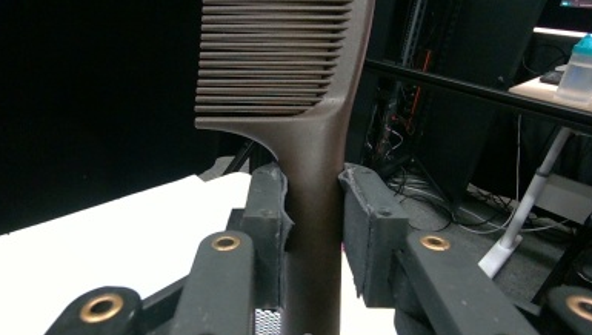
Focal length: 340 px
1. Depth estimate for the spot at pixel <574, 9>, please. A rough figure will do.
4 feet
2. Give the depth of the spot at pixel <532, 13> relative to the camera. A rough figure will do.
4 feet
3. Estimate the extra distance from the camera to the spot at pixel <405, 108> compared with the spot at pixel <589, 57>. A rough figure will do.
3 feet
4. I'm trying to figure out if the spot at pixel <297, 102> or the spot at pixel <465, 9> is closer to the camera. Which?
the spot at pixel <297, 102>
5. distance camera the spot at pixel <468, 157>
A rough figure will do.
5 feet
